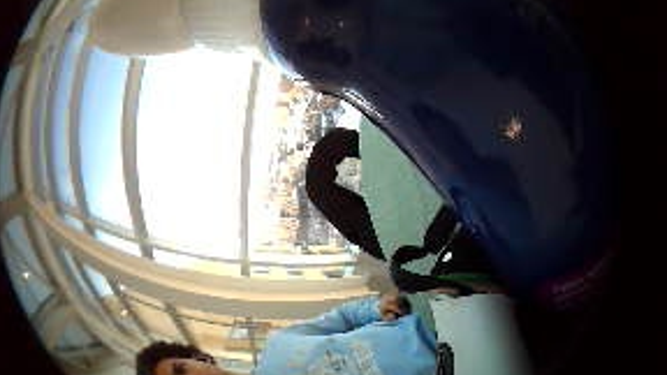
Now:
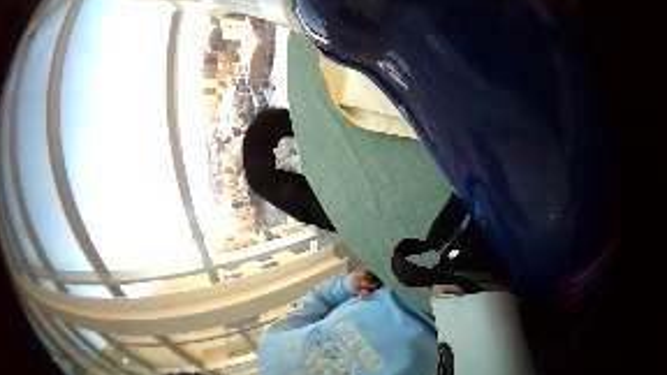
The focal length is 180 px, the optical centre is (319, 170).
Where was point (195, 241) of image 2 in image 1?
[240, 236]
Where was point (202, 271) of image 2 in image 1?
[235, 262]
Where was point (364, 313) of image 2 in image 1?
[383, 336]
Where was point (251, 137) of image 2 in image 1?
[316, 151]
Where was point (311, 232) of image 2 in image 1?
[349, 257]
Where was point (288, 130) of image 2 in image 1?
[353, 150]
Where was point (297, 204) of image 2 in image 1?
[348, 222]
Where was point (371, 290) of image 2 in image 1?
[397, 316]
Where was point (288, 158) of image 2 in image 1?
[348, 177]
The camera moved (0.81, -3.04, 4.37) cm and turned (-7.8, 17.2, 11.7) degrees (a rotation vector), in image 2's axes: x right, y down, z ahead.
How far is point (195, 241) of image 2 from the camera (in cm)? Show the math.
Same point in image 1: (240, 236)
Lens distortion: too large to triangulate
Depth: about 128.7 cm
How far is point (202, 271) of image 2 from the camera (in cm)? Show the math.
Same point in image 1: (235, 262)
Lens distortion: too large to triangulate
Depth: about 135.4 cm
